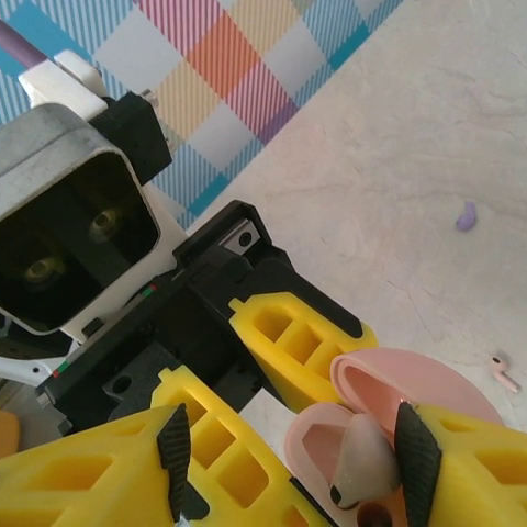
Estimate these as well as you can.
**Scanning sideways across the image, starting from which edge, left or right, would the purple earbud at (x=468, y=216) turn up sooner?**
right

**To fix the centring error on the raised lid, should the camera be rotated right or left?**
right

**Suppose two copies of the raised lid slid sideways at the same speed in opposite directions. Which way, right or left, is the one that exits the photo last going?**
left

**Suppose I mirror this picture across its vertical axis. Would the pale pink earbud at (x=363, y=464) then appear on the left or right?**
left

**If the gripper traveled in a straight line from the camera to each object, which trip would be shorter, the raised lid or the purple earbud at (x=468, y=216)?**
the raised lid

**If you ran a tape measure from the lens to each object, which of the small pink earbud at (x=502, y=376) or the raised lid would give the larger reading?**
the small pink earbud

